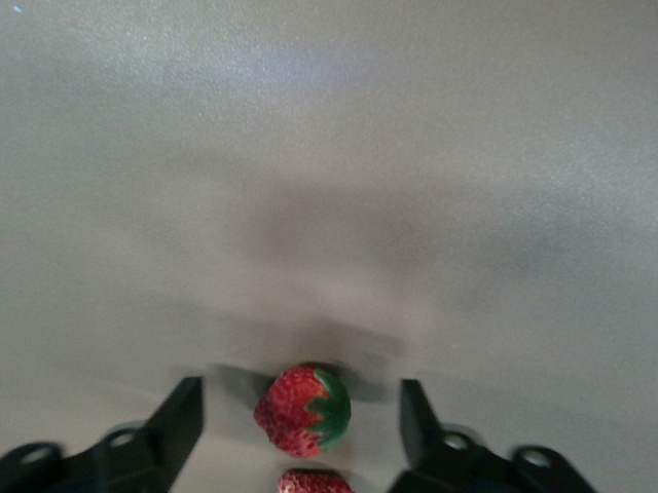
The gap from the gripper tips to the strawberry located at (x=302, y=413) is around 2.6 centimetres.
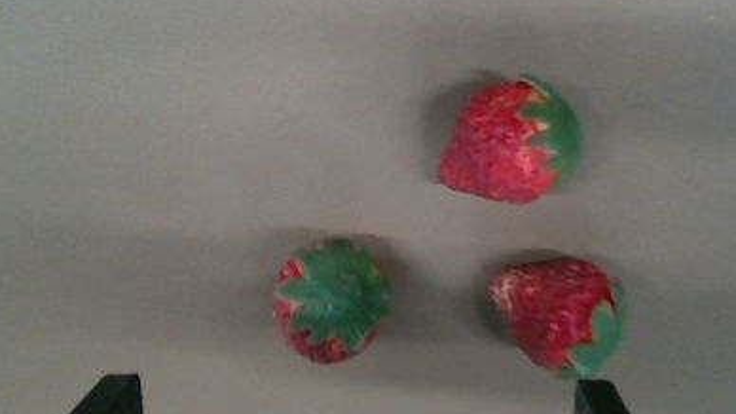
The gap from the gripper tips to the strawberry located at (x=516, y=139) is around 6.8 centimetres.
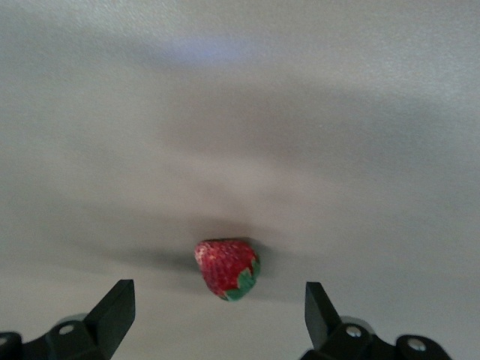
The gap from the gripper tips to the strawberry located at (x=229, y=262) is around 2.4 centimetres.
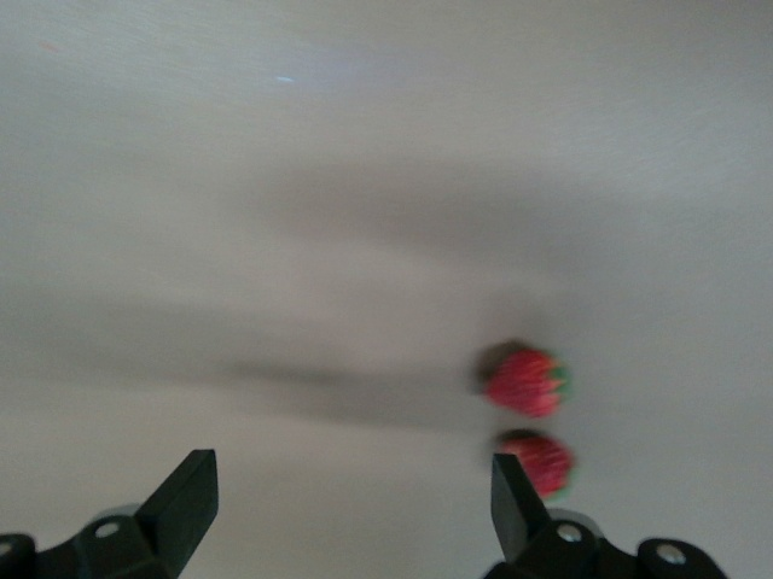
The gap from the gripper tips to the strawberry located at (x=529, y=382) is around 8.8 centimetres.
